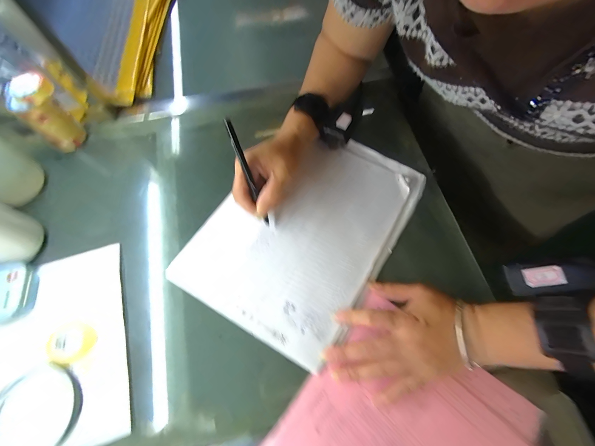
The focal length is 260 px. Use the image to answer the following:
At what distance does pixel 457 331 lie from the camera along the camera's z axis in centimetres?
27.1

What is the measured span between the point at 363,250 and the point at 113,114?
1.550 feet

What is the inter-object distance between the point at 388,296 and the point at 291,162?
0.666 feet

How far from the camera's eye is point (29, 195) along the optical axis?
15.67 inches

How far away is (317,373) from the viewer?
28.8 cm

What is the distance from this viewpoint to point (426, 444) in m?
0.26

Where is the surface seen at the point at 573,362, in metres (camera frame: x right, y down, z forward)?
(0.227, 0.115, 0.217)

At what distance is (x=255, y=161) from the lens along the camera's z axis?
1.039 ft

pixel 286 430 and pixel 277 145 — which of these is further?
pixel 277 145

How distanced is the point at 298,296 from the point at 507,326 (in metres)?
0.21

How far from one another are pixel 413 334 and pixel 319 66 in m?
0.38

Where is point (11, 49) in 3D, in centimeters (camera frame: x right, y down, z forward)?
(-36.2, -22.0, 33.2)

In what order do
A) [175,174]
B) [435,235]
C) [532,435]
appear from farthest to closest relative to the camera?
[435,235] → [175,174] → [532,435]

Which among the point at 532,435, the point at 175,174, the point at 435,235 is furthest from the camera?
the point at 435,235

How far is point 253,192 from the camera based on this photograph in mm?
318

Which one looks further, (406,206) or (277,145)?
(406,206)

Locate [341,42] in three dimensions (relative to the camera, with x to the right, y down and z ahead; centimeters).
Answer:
(6.5, -26.6, 38.7)

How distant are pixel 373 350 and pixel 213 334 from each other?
18.9cm

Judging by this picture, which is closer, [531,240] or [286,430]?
[286,430]

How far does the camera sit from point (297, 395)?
285 mm

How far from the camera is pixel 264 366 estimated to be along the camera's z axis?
30.9 cm

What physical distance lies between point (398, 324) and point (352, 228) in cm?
12.8

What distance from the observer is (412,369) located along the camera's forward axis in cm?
28.0
